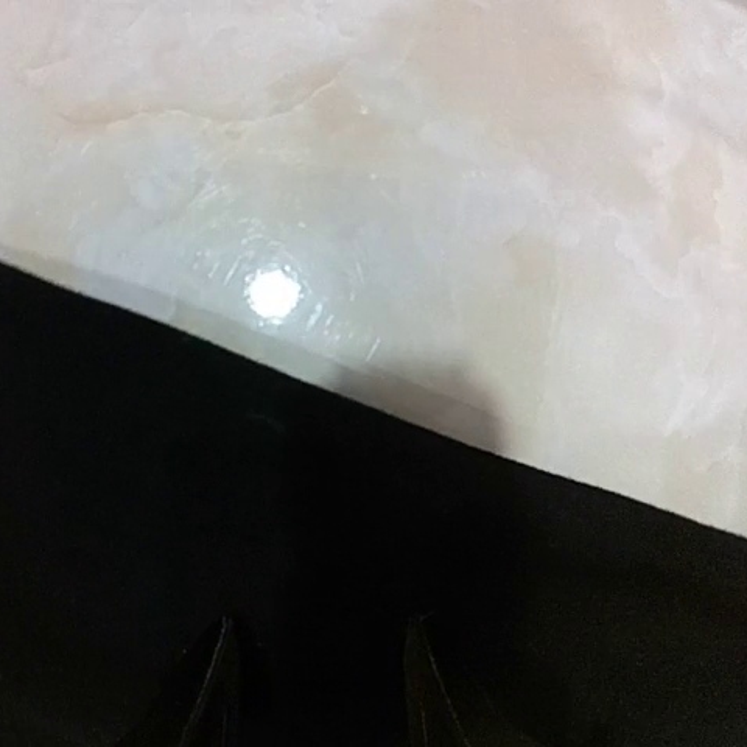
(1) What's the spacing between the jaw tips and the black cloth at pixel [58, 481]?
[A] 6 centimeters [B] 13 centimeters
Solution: A
